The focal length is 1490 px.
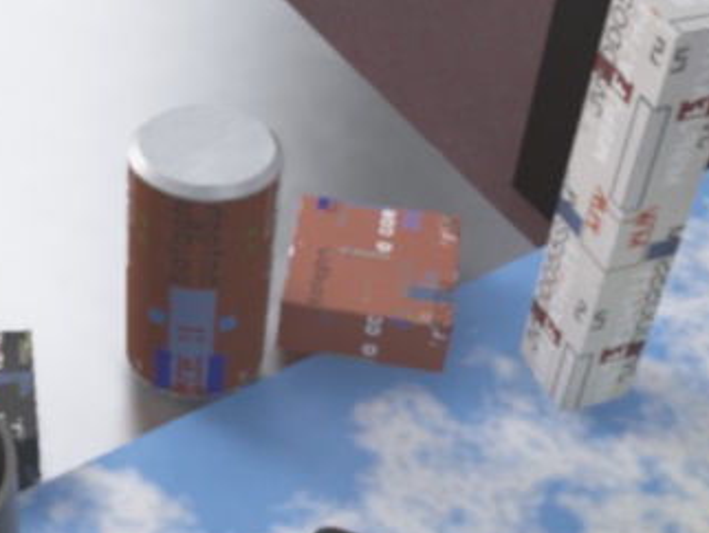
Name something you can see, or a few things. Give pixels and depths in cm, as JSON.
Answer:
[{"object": "box", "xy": [630, 183], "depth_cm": 62.2}, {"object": "can", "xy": [199, 247], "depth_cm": 62.3}]

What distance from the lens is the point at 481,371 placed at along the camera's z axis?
2.367 ft

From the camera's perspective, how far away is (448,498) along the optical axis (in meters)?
0.66

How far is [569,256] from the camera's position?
0.68 meters

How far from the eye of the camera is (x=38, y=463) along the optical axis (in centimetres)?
63.0
